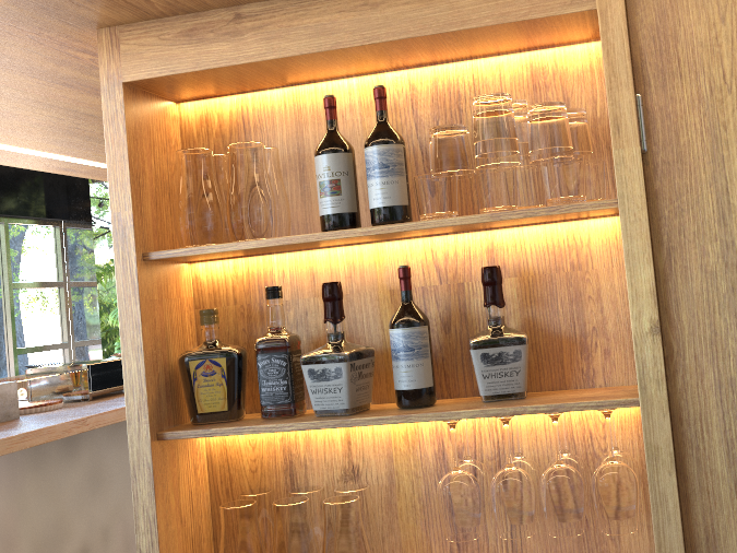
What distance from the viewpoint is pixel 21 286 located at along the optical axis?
35.3 ft

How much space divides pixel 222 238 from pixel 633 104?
91 cm

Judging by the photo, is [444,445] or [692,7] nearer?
[692,7]

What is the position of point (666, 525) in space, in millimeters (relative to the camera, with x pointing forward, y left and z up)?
(1775, -552, -460)

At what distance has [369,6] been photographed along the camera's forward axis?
1.94 metres

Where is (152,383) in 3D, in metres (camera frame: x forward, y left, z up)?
(2.11, 0.45, -0.22)

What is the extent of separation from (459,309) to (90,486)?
2951 millimetres

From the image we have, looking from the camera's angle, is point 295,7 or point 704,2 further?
point 295,7

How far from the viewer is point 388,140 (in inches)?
78.0

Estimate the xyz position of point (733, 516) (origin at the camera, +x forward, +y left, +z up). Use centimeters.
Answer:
(176, -67, -44)

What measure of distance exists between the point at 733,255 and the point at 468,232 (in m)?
0.59

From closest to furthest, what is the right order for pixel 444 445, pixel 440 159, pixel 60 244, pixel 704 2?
pixel 704 2
pixel 440 159
pixel 444 445
pixel 60 244

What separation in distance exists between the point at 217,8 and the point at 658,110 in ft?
3.04

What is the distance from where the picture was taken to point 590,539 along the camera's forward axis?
2.05 meters

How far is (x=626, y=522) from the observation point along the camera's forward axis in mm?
1845

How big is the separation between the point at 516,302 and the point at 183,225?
73 centimetres

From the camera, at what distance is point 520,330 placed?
201cm

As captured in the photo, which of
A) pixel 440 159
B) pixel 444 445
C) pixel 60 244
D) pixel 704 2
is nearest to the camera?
pixel 704 2

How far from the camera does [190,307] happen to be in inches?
90.5

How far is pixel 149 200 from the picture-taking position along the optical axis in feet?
7.08

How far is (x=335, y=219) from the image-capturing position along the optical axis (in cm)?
203

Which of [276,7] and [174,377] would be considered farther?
[174,377]

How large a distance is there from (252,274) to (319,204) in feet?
0.99
